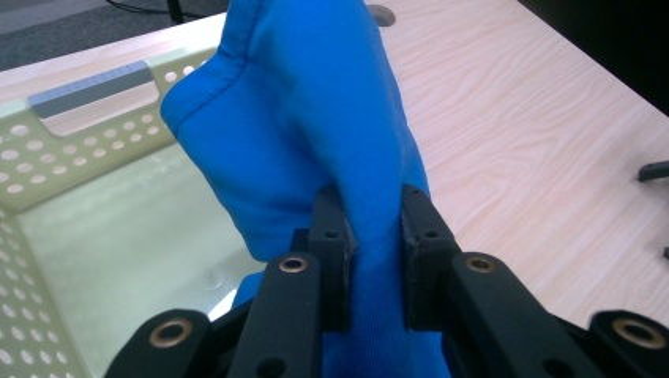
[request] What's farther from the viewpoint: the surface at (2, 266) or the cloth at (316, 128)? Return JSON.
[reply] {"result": "surface at (2, 266)"}
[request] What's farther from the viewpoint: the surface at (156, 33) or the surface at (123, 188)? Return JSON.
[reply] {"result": "surface at (156, 33)"}
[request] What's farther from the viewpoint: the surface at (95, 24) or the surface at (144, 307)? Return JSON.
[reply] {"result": "surface at (95, 24)"}
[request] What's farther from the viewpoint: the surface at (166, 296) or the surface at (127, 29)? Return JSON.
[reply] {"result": "surface at (127, 29)"}
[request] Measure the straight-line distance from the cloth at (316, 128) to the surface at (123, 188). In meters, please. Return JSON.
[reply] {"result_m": 0.264}
